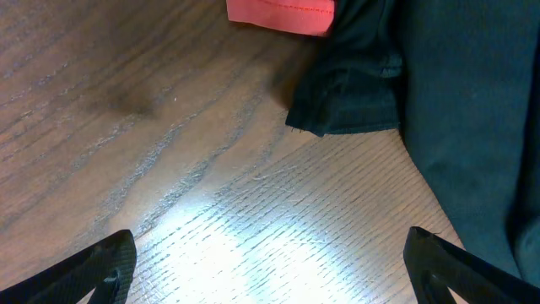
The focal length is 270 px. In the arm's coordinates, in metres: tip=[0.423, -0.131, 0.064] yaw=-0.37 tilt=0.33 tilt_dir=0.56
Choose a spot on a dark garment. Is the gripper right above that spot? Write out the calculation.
Dark garment: at (467, 40)
Going straight down, the gripper lands at: (243, 187)
Offset right in the picture ≈ 0.116 m
Offset up in the picture ≈ 0.085 m
Picture right, in the arm's axes = (cos(yaw), sin(yaw)) = (cos(-0.37), sin(-0.37)) = (0.932, -0.362)
Picture up, in the arm's axes = (-sin(yaw), cos(yaw)) = (0.362, 0.932)
Move = offset right * picture right + offset up * picture up = 0.116 * (0.932, -0.362) + 0.085 * (0.362, 0.932) = (0.139, 0.037) m
Target = tip + move = (0.423, -0.131) + (0.139, 0.037) = (0.562, -0.094) m
Length of the move = sqrt(0.139^2 + 0.037^2) = 0.144 m
Lined up (within 0.02 m)? 0.144 >= 0.02, so no
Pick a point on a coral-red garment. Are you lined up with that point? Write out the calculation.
Coral-red garment: at (295, 16)
Going straight down, the gripper lands at: (243, 187)
Offset right in the picture ≈ 0.026 m
Offset up in the picture ≈ 0.096 m
Picture right, in the arm's axes = (cos(yaw), sin(yaw)) = (cos(-0.37), sin(-0.37)) = (0.932, -0.362)
Picture up, in the arm's axes = (-sin(yaw), cos(yaw)) = (0.362, 0.932)
Move = offset right * picture right + offset up * picture up = 0.026 * (0.932, -0.362) + 0.096 * (0.362, 0.932) = (0.059, 0.080) m
Target = tip + move = (0.423, -0.131) + (0.059, 0.080) = (0.482, -0.051) m
Length of the move = sqrt(0.059^2 + 0.080^2) = 0.099 m
Lined up (within 0.02 m)? 0.099 >= 0.02, so no
